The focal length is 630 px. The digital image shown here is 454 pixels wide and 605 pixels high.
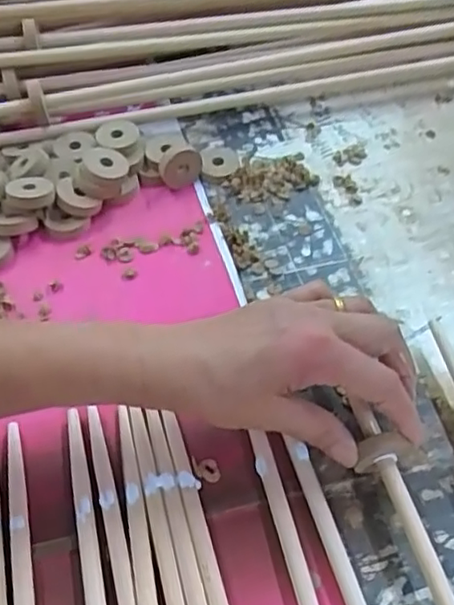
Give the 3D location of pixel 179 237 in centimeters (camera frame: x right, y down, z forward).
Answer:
(-3.5, -4.8, 47.9)

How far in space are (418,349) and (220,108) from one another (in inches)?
10.89

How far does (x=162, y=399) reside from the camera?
317 millimetres

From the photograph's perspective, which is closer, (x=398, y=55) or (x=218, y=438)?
(x=218, y=438)

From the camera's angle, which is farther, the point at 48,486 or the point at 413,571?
the point at 48,486

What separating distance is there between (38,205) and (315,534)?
30.5 cm

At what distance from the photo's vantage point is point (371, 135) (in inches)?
21.62

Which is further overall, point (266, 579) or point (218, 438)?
point (218, 438)

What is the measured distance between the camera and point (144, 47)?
557mm

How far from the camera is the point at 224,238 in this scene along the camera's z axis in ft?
1.571

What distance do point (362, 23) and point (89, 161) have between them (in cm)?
27.5

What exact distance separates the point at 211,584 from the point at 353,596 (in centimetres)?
7.7

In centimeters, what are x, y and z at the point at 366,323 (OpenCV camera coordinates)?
(7.6, 1.2, 34.0)

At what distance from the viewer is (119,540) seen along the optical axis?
0.335 meters

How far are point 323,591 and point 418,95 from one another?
0.440 meters

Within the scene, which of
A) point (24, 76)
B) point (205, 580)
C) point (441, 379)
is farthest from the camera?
point (24, 76)

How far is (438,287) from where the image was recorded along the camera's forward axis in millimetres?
449

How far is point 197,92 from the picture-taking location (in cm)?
55.5

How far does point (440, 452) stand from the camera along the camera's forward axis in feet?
1.221

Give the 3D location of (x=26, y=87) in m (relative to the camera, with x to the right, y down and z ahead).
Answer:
(-0.164, -0.174, 0.536)

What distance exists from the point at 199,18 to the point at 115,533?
431 millimetres

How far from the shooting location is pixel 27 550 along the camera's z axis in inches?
13.25

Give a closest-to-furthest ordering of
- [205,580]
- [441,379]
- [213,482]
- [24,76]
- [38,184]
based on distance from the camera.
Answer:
1. [205,580]
2. [213,482]
3. [441,379]
4. [38,184]
5. [24,76]
